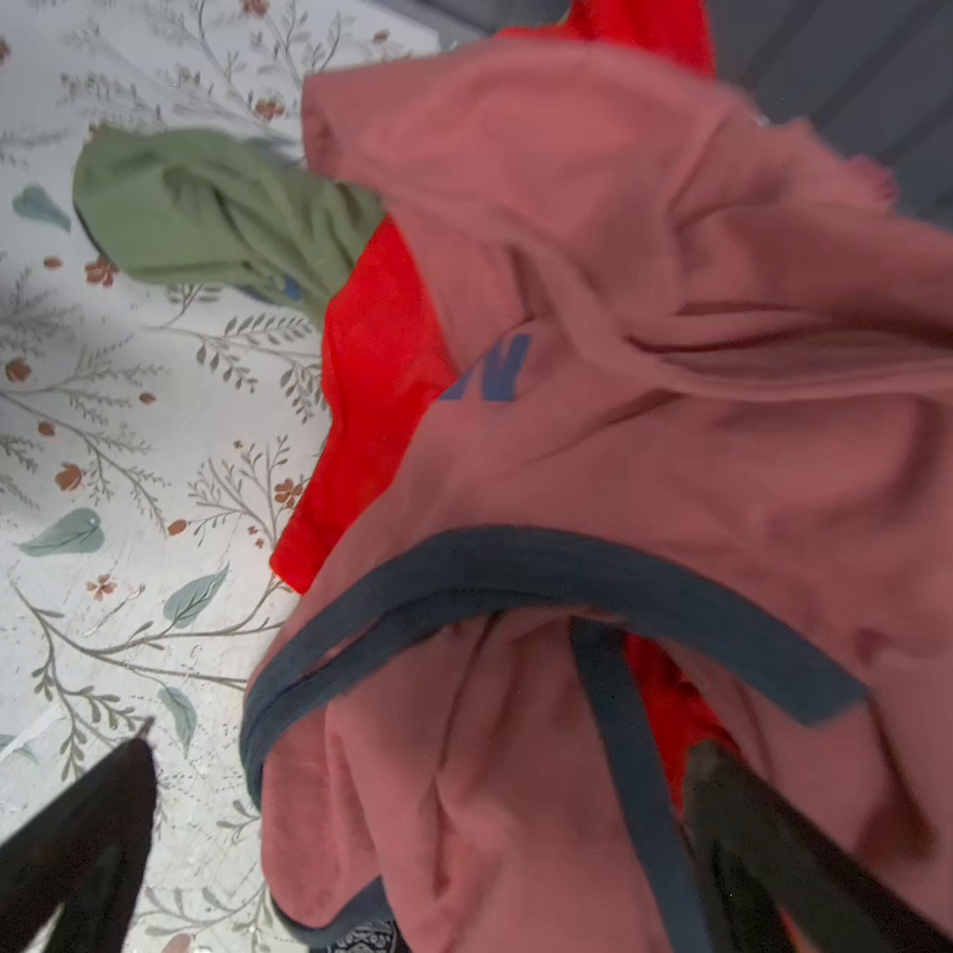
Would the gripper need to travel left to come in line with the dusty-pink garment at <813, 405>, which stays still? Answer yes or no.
No.
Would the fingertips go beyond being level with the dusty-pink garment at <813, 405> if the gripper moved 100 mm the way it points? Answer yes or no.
Yes.
